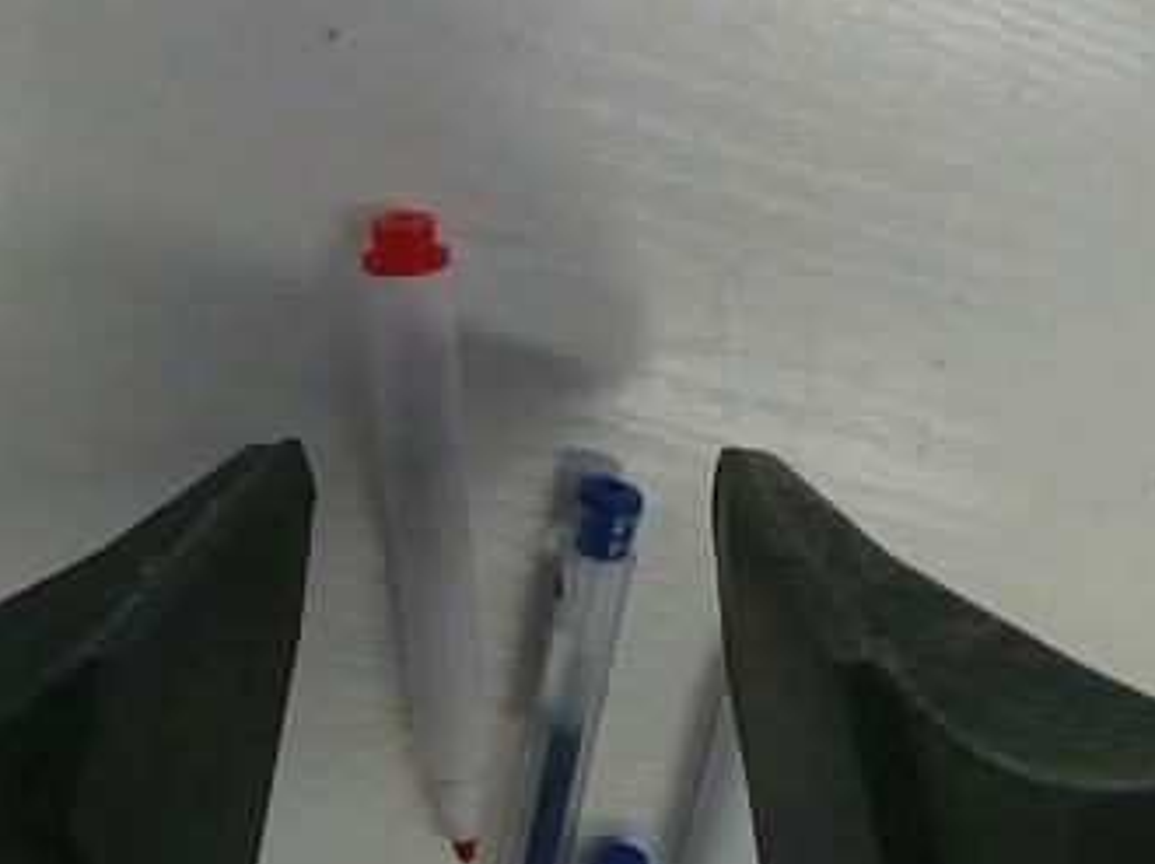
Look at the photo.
What is the distance between the camera and the blue cap near <610, 505>? roughly 16.4 cm
For this image, determine the depth of the slim white plastic pen barrel near <407, 267>. roughly 15.1 cm
Give me the width of the slim white plastic pen barrel near <407, 267>, please. roughly 1.0 cm
